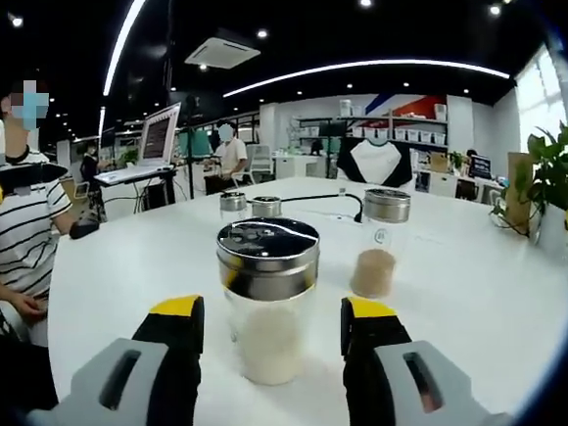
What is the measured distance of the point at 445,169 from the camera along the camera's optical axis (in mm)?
2041

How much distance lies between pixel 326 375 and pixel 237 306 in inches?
4.34

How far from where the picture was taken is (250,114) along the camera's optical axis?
6.08 m

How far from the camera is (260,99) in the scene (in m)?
5.82

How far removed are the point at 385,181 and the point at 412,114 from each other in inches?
171.99

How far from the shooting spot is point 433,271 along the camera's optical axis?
251 mm

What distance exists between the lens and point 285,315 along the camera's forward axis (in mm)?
91

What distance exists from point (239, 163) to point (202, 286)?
2.23m

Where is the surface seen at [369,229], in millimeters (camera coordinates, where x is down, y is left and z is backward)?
(18, -91, -205)

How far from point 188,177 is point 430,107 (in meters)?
5.24

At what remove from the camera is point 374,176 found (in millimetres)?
1118

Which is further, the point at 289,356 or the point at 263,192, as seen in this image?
the point at 263,192

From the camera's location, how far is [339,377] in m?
0.12

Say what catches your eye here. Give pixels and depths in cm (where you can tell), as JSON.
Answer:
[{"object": "seated person", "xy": [12, 226]}, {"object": "seasoning bottle", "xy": [268, 309], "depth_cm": 8.7}]

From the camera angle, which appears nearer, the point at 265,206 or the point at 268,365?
the point at 268,365

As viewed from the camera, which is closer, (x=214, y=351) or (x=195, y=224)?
(x=214, y=351)

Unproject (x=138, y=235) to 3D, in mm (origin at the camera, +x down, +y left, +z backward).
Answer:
(52, 314, -366)

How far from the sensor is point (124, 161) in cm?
229.3
